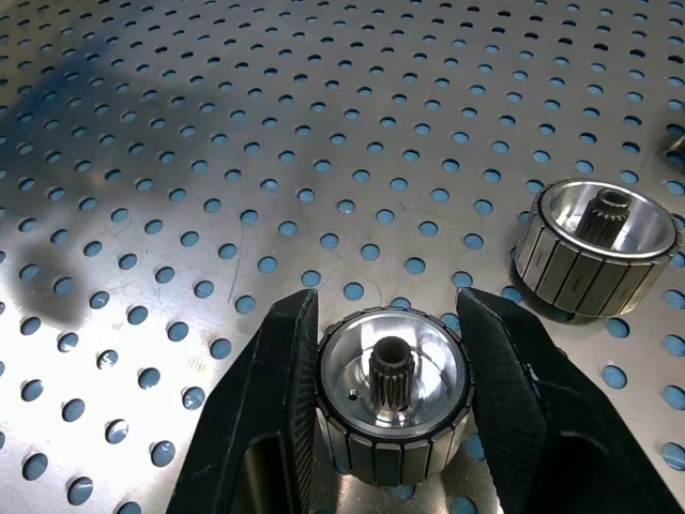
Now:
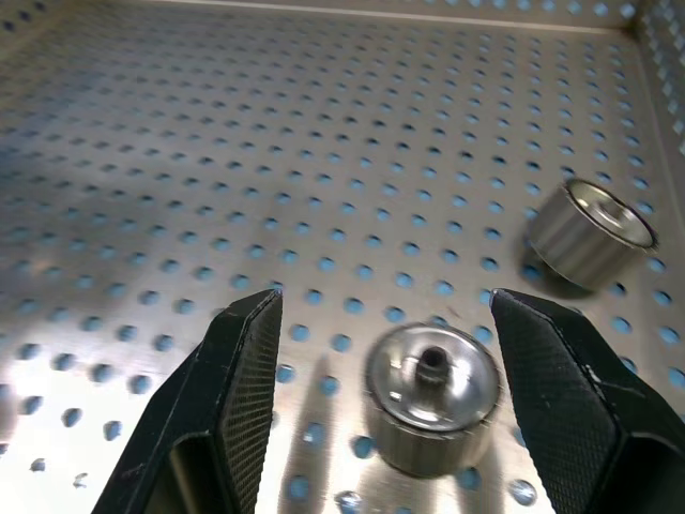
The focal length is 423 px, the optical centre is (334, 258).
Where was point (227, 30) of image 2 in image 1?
out of view
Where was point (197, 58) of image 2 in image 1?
out of view
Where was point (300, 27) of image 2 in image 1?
out of view
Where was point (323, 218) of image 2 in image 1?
[426, 85]
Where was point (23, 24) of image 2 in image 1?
out of view
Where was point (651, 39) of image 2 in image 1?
out of view
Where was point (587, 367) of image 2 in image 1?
on the gripper
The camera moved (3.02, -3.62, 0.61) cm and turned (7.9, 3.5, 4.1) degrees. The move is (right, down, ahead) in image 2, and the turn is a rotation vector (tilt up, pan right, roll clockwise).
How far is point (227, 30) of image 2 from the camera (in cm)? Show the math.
Same point in image 1: out of view, so can't triangulate
Depth ≈ 31.9 cm
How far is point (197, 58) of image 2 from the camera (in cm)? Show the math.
Same point in image 1: out of view, so can't triangulate
Depth ≈ 29.8 cm
